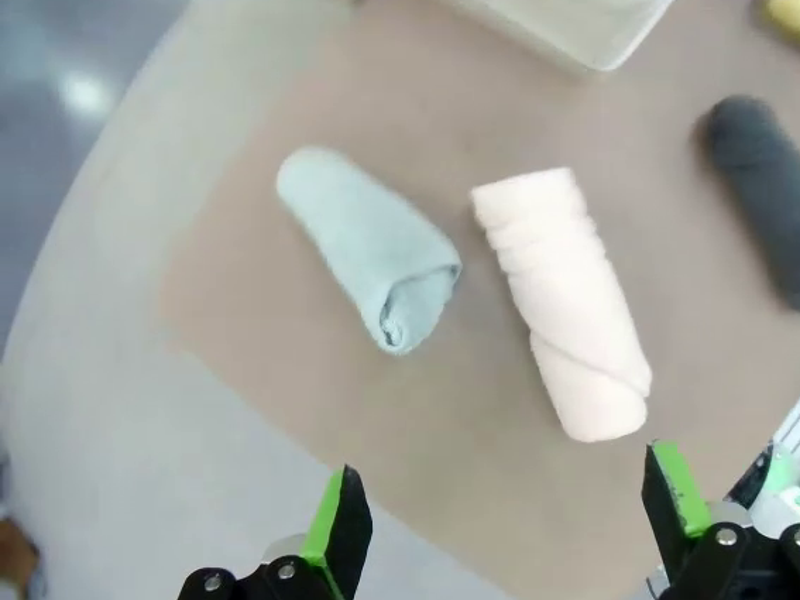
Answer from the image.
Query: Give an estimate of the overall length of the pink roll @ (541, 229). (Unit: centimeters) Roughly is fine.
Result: Approx. 21 cm
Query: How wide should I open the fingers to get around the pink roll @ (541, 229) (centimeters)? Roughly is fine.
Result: Approx. 8 cm
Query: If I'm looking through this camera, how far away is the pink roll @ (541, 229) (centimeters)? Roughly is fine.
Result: Approx. 37 cm
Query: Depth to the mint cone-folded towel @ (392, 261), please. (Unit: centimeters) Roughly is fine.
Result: Approx. 28 cm
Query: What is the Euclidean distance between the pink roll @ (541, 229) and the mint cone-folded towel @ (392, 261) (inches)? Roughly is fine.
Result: Approx. 5 in
